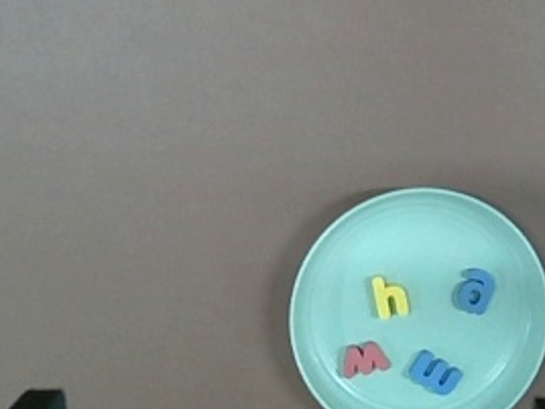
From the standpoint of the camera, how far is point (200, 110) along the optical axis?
60.7 cm

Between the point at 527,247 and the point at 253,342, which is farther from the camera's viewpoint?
the point at 253,342

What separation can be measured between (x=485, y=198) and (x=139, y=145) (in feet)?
0.89

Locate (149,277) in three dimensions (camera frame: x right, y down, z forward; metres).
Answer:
(-0.093, 0.055, 0.624)

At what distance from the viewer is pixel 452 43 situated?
59.5 cm

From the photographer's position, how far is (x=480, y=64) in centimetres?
59.7

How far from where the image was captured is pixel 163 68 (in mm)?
603

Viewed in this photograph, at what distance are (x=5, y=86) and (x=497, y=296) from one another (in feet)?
1.34

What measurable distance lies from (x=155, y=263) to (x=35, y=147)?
0.13m

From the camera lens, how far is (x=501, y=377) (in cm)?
61.6

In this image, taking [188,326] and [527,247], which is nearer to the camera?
[527,247]

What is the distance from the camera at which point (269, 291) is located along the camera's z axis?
624 millimetres

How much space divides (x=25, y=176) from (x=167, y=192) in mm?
107

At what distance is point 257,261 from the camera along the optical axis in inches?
24.43

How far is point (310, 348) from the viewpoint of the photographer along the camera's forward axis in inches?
24.26

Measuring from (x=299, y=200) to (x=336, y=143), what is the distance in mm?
52

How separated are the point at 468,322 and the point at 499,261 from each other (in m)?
0.05

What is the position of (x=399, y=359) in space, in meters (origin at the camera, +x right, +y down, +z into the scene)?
(0.101, 0.120, 0.623)

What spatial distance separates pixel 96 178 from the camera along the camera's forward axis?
61.5 cm

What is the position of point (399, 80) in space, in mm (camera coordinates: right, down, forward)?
(99, -96, 600)
